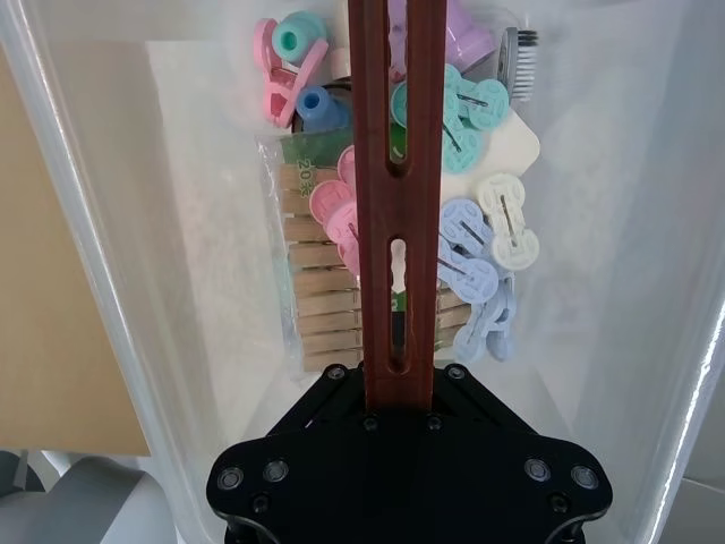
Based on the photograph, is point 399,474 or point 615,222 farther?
point 615,222

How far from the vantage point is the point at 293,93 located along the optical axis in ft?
0.77

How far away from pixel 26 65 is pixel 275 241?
6.64 inches

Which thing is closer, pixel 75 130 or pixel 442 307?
pixel 75 130

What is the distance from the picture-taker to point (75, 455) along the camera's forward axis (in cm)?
51.1

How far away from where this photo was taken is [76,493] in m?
0.47

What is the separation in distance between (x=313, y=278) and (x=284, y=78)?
11.2 centimetres

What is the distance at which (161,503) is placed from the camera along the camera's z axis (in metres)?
0.53

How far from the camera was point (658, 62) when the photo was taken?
0.768 feet

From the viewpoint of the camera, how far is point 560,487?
104 mm

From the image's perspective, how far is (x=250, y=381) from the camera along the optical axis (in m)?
0.34

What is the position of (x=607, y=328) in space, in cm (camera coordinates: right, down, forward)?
(16.7, 3.8, 29.8)

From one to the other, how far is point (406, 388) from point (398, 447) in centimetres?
1.9

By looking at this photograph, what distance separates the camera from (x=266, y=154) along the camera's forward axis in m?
0.25

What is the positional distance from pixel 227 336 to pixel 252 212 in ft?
0.33

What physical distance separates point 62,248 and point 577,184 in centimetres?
38.0

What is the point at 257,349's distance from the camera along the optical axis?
0.33 metres

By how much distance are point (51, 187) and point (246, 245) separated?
0.569 ft

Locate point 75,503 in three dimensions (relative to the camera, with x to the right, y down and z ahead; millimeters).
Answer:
(-301, 244, 465)

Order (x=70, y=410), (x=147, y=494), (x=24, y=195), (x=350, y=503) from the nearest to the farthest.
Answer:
(x=350, y=503) < (x=24, y=195) < (x=70, y=410) < (x=147, y=494)

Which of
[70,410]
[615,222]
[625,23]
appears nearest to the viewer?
[625,23]

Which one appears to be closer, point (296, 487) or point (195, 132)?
point (296, 487)

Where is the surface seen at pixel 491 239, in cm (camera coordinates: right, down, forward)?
(7.4, -1.8, 25.2)
